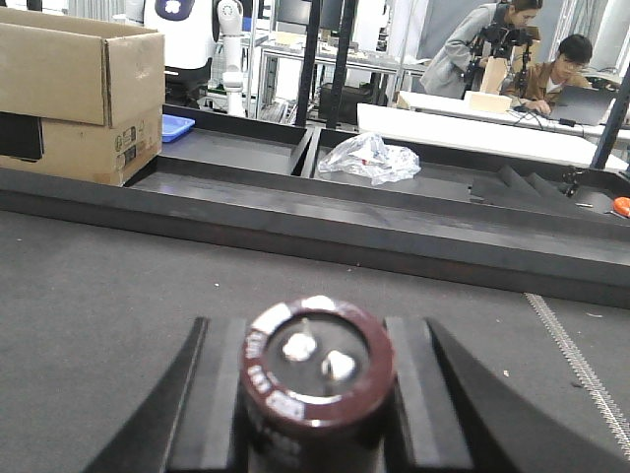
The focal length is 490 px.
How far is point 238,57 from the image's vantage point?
2088 millimetres

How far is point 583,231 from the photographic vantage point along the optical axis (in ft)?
3.26

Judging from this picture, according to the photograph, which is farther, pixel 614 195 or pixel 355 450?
pixel 614 195

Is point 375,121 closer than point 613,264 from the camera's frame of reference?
No

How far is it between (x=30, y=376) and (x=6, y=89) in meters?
0.47

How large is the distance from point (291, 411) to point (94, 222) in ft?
2.62

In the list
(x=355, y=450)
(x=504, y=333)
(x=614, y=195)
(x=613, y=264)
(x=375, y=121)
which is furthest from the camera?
(x=375, y=121)

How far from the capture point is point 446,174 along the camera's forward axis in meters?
1.59

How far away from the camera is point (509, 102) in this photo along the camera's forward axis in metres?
2.49

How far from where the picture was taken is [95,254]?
28.41 inches

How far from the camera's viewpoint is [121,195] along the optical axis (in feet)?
2.52

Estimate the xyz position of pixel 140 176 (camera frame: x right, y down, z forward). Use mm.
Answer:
(-349, -88, 976)

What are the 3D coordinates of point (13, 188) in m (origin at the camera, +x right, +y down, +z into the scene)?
(-0.481, -0.051, 0.780)

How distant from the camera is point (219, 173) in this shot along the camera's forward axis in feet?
3.39

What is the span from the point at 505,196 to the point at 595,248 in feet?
1.28

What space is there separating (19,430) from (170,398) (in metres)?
0.46

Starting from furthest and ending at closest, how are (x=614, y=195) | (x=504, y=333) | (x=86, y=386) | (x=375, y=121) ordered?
(x=375, y=121) > (x=614, y=195) > (x=504, y=333) > (x=86, y=386)

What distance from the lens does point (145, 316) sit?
1.996 feet

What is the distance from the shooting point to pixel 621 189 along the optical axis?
5.349 feet

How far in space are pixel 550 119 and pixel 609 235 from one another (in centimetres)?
174.5

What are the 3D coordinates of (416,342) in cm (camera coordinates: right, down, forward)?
(2.1, 2.5, 10.1)

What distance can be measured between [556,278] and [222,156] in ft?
3.31

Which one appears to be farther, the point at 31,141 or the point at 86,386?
the point at 31,141
